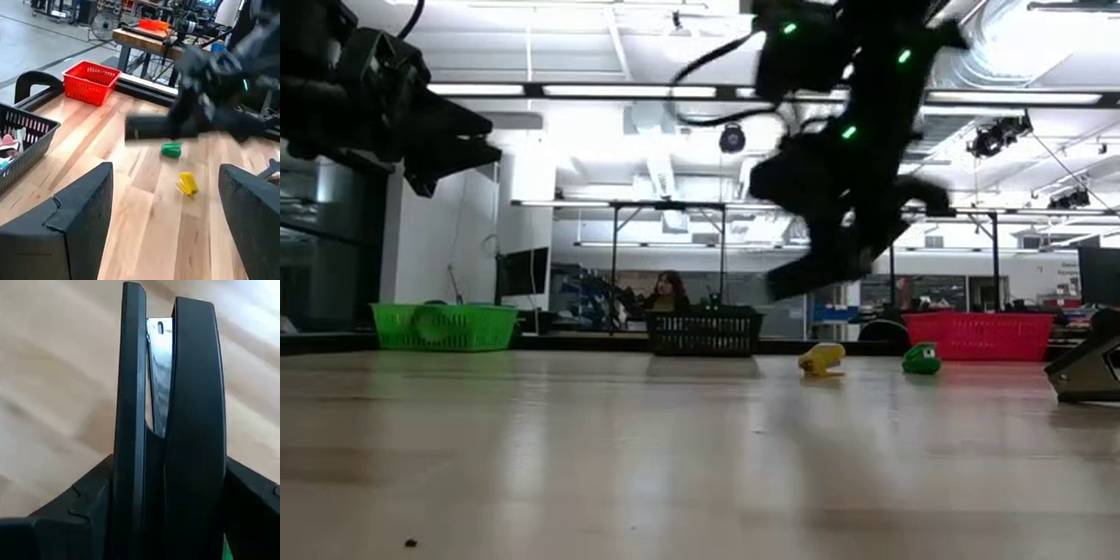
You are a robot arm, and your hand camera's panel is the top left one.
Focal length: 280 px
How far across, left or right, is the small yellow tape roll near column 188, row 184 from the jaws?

Right by 6.2 centimetres.

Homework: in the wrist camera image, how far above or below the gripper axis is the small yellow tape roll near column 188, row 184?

Down by 17.5 centimetres.

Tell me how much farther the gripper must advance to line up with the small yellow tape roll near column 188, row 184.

About 29.5 centimetres.

